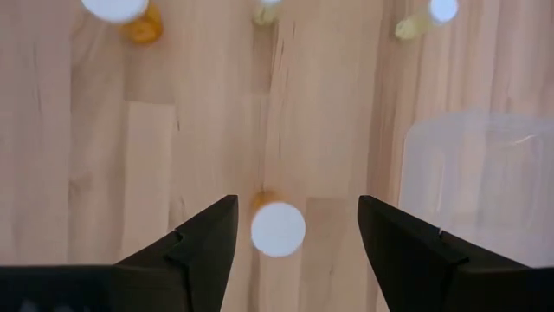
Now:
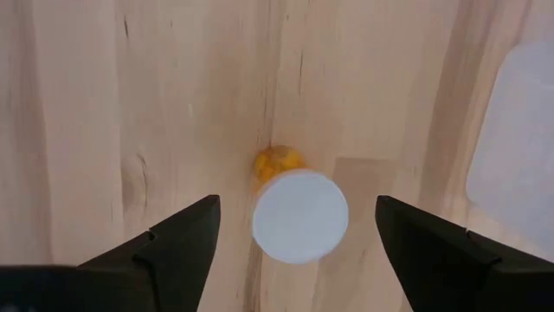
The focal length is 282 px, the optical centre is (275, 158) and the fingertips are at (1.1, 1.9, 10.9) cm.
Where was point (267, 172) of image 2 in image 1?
[260, 204]
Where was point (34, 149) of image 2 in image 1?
[118, 196]
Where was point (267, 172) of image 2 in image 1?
[261, 204]
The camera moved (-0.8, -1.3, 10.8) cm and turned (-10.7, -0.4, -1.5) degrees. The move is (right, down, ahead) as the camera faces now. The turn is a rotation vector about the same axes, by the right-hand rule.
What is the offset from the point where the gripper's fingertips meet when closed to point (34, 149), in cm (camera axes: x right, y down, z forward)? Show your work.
Same point in image 1: (118, 196)
Lens distortion: small
With the camera's turn undone = (118, 196) rotated by (10.7, 0.4, 1.5) degrees = (121, 139)
Parallax in x = 121 - 34 = 87 px
Pixels from centre = 121 - 275 = -154 px
Depth = (focal length * move right - pixels from centre * move ahead) / parallax = (282 * (-0.8) - (-154) * 10.8) / 87 = (-225.6 - (-1663.2)) / 87 = 1437.6 / 87 = 16.5 cm
Right of the camera ~ -14.3 cm
Down from the camera ~ -0.6 cm
Offset = (right, down, depth) - fingertips = (-14.3, -0.6, 16.5) - (1.1, 1.9, 10.9) = (-15.4, -2.5, 5.6) cm
Would closing now pinch that exact spot? no
